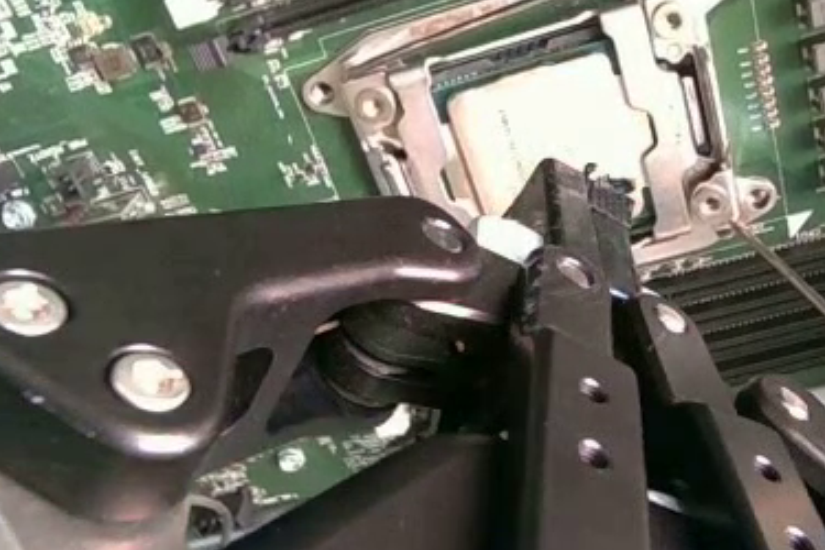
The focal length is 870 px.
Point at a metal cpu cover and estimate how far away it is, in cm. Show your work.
Pixel: (632, 108)
Endpoints: (308, 105), (720, 109)
Span in pixels = √((720 − 308)² + (109 − 105)²) = 412 px
Actual span ≈ 9.7 cm
Depth = focal length × actual span ÷ span in pixels = 870 × 9.7 ÷ 412 = 20.5 cm
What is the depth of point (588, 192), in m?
0.160
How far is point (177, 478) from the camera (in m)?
0.072
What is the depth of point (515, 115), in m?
0.200
